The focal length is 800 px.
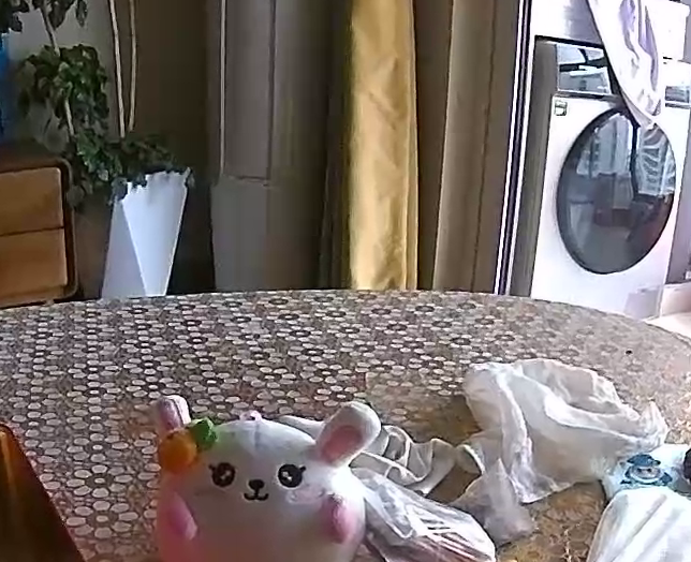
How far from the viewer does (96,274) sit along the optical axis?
191.5 cm

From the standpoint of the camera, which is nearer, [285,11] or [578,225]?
[285,11]

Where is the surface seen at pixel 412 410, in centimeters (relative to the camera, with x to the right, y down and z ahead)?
(5.3, 10.2, 63.1)

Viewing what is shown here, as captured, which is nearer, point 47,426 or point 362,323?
point 47,426

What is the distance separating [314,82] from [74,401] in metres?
1.399

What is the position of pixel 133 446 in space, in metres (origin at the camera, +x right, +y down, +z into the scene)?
(-0.151, 0.116, 0.550)

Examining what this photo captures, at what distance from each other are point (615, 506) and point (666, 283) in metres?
2.192

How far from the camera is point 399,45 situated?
1788 millimetres

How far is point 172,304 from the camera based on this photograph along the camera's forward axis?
0.832 meters

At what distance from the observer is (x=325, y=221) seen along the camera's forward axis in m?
1.948

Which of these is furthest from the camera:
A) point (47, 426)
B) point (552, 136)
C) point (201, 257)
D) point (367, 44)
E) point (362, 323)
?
point (201, 257)

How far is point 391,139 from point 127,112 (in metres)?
0.649

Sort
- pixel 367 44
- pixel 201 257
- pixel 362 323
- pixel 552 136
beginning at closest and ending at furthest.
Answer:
pixel 362 323
pixel 367 44
pixel 552 136
pixel 201 257

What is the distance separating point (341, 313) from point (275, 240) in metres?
1.189

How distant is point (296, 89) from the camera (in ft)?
6.160

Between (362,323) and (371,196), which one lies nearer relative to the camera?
(362,323)

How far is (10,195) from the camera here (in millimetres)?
1688

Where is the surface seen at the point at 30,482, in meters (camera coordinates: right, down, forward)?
(-0.170, 0.106, 0.400)

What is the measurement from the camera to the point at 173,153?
1.931m

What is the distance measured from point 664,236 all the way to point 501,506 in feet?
6.702

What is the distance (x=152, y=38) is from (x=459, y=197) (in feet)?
2.786

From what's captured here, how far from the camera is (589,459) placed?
20.89 inches

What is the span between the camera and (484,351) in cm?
75.2
